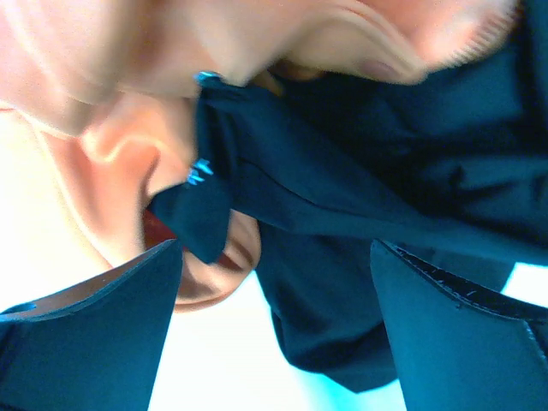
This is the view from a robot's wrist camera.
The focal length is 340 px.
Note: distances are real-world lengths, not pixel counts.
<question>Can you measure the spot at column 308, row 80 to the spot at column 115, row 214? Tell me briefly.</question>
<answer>I'd say 14.2 centimetres.</answer>
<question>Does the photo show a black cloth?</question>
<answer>Yes.</answer>
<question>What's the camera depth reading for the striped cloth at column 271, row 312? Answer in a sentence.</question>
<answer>I don't see the striped cloth anywhere in the frame.</answer>
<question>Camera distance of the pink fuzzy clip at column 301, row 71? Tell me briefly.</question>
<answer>I can't see the pink fuzzy clip here.</answer>
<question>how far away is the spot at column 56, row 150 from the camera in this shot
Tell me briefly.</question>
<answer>That's 19.6 centimetres.</answer>
